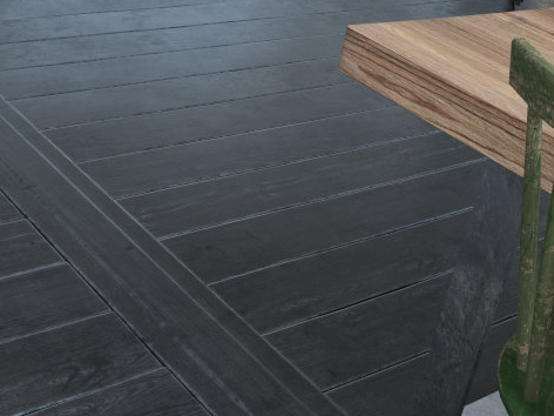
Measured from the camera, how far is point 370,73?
1.31 m

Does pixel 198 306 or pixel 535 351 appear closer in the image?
pixel 535 351

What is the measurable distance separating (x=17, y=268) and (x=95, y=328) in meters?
0.23

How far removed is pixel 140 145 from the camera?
2.51 metres

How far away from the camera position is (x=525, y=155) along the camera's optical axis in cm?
108

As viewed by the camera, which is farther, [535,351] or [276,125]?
[276,125]

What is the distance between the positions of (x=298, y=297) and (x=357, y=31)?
2.83 feet

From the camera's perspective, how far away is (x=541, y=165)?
3.76ft

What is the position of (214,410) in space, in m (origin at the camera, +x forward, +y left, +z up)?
(1.74, 0.10, -0.33)

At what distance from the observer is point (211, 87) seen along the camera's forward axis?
9.54 feet

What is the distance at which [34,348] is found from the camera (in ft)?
5.83

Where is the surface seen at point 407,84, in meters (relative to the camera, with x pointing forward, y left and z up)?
(1.27, -0.16, 0.15)

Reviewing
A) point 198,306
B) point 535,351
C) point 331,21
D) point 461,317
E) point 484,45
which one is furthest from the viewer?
point 331,21

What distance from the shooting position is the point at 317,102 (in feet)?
9.70

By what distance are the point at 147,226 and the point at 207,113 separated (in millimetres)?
634

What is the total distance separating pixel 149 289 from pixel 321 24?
1828 millimetres

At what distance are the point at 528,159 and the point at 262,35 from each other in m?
2.36

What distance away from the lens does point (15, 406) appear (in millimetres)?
1651

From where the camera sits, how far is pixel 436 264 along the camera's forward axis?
90.4 inches

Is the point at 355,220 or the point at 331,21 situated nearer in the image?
the point at 355,220

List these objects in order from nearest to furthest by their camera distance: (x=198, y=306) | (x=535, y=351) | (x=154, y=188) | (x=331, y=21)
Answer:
(x=535, y=351), (x=198, y=306), (x=154, y=188), (x=331, y=21)

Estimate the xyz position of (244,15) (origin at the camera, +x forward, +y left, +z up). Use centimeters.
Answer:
(351, 11, 66)

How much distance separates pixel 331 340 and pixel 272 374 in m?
0.17
